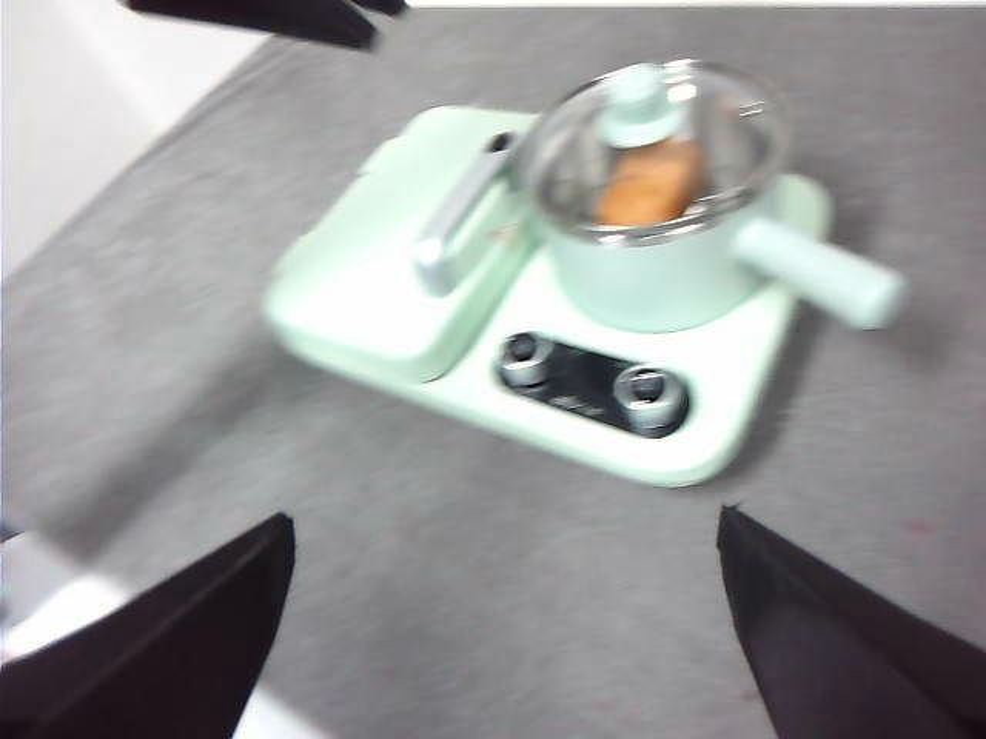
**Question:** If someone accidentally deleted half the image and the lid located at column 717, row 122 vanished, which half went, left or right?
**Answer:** right

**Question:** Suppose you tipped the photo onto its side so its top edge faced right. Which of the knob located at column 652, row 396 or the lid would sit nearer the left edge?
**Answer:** the knob

